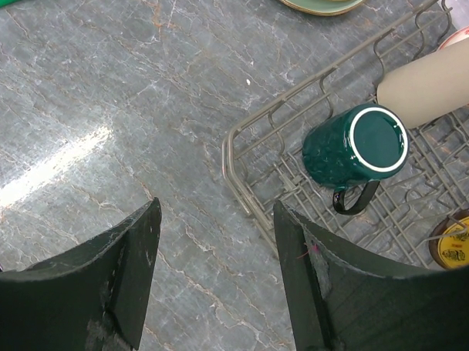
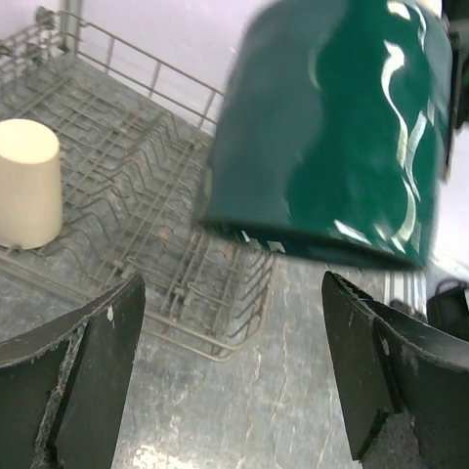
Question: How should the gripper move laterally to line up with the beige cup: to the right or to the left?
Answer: left

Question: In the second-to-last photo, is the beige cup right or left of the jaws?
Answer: right

